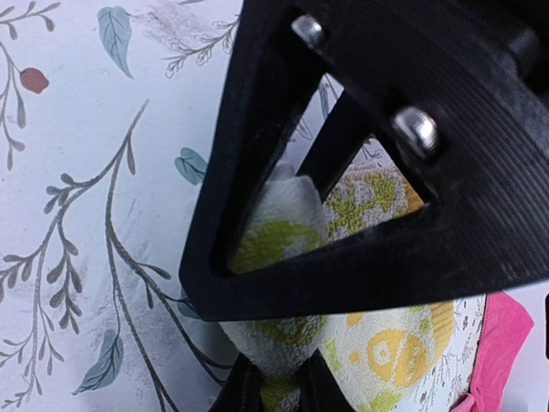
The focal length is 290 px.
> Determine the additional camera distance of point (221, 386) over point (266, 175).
3.3 centimetres
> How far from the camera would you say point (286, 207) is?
7.6 centimetres
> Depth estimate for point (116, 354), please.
7.4 centimetres
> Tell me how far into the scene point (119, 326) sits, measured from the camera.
7.6 centimetres
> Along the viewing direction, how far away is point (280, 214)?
7.5 centimetres
